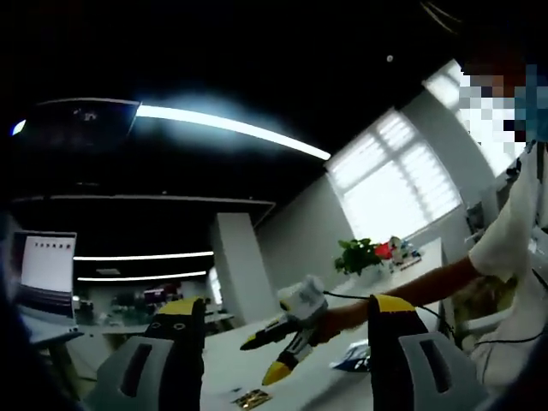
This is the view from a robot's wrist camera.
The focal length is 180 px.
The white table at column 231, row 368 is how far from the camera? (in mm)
It's 366 mm away.
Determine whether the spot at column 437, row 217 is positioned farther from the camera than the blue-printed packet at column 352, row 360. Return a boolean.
True
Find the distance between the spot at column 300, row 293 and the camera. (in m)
The depth is 0.277 m.
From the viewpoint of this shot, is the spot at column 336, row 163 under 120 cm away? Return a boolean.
False
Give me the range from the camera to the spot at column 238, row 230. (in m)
3.308 m from the camera.
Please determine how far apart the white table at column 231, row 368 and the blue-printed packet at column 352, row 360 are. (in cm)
Around 33.8 cm.
